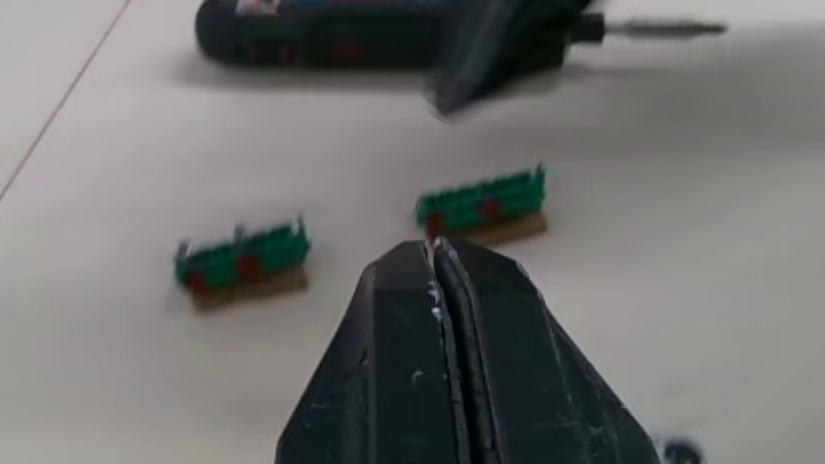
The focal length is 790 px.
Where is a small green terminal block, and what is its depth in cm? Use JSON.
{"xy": [250, 265], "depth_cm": 26.6}
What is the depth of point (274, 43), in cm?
34.8
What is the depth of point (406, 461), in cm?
6.0
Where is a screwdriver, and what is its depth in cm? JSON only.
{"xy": [344, 29], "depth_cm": 34.1}
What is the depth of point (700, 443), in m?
0.209
